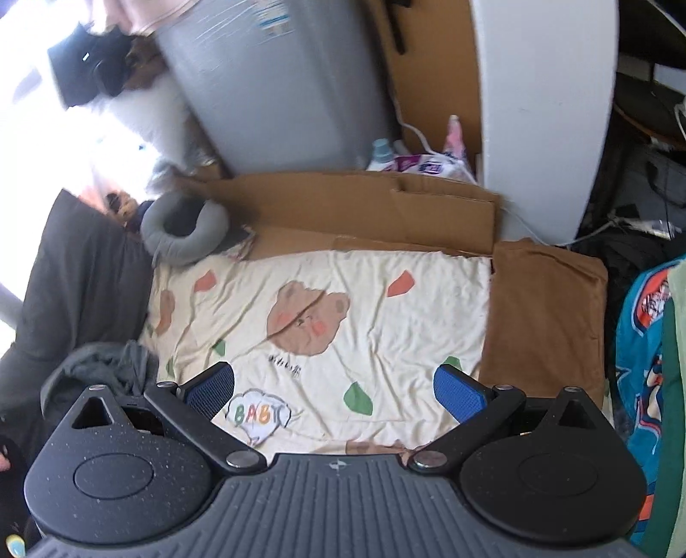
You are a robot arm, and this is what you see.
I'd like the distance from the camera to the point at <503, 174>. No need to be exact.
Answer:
~556 millimetres
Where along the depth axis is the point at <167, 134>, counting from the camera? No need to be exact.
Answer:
~755 millimetres
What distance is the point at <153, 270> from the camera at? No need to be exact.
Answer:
~929 millimetres
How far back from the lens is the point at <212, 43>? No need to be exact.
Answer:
~553 millimetres
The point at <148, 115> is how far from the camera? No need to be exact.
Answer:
~703 millimetres
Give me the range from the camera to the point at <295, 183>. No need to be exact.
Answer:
~850 millimetres
